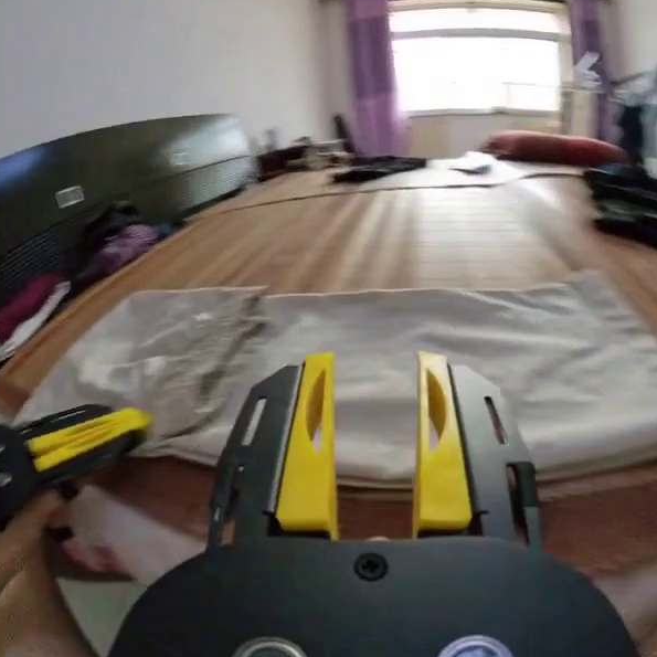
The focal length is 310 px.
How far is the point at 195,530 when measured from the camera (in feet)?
0.83

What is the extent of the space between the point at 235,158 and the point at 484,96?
400.5 centimetres

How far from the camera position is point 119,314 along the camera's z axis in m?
0.63

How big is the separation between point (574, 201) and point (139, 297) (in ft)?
3.92

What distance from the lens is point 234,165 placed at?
8.135 feet

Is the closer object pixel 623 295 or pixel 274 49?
pixel 623 295

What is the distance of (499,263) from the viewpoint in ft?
1.79

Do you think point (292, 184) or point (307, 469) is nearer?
point (307, 469)

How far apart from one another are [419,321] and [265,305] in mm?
256

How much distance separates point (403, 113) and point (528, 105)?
2011 mm

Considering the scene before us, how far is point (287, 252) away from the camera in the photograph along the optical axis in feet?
2.64

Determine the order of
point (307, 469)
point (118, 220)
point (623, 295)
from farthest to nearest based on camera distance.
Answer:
point (118, 220) > point (623, 295) > point (307, 469)

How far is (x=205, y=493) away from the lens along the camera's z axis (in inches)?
11.13

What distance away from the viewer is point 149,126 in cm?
164.8

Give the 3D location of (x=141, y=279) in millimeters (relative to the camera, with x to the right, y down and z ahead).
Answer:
(-599, -149, 913)

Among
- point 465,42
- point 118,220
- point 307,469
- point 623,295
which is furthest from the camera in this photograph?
point 465,42

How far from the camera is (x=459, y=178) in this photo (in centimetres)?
124.0

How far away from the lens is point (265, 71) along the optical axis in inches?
107.74

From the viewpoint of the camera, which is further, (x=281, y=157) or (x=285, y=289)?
(x=281, y=157)

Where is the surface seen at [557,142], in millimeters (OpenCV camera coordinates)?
(1195, -1002, 1217)

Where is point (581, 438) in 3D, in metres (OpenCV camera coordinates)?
(0.219, 0.100, 0.210)

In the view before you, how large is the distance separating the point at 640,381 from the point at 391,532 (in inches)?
11.54

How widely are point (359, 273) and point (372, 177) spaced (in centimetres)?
112.5
